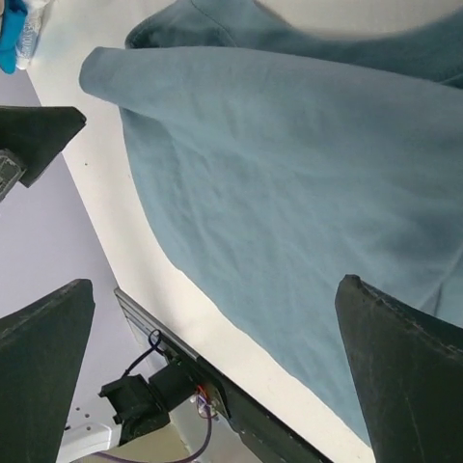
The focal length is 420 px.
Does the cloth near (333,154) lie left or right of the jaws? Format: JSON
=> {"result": "right"}
